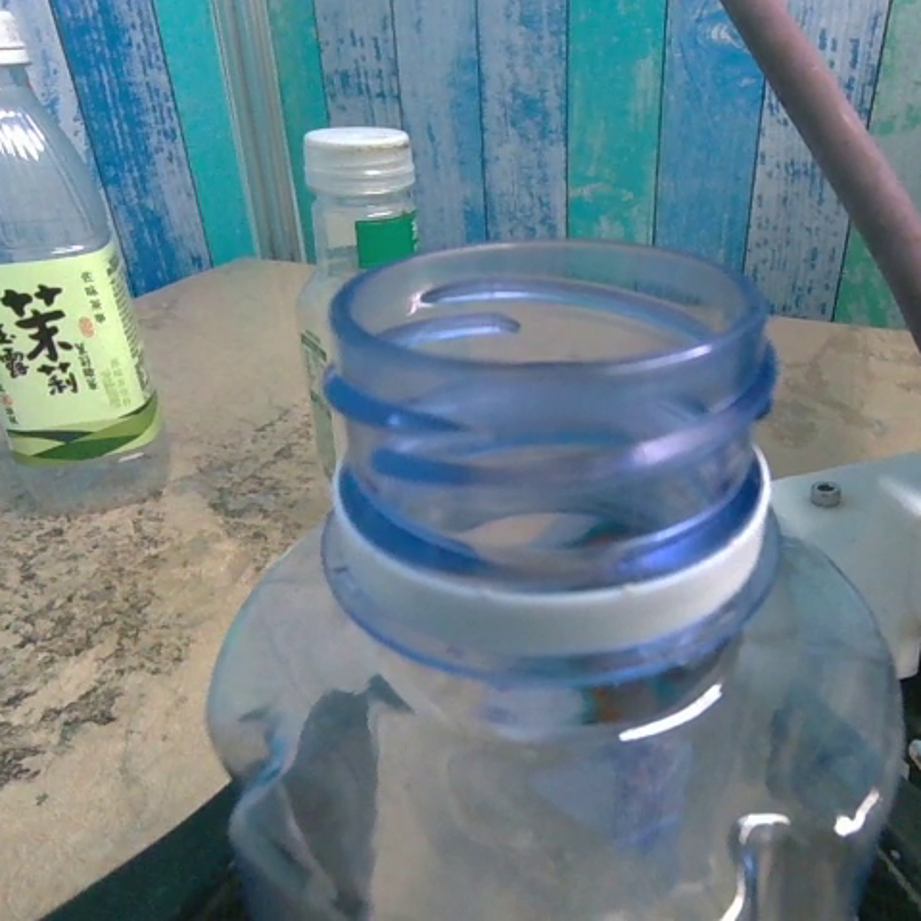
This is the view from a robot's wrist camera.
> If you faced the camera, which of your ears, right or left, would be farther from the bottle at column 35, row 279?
left
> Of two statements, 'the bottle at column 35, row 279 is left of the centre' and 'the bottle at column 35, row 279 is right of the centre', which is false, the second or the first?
the second
